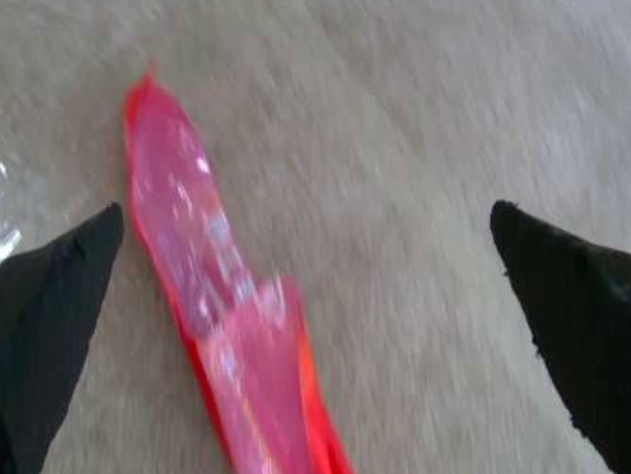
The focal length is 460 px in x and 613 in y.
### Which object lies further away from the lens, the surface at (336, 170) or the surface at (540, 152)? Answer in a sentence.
The surface at (540, 152) is more distant.

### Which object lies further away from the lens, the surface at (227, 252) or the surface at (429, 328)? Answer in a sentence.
The surface at (429, 328) is more distant.

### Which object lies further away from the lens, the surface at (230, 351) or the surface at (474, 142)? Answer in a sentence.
The surface at (474, 142) is more distant.

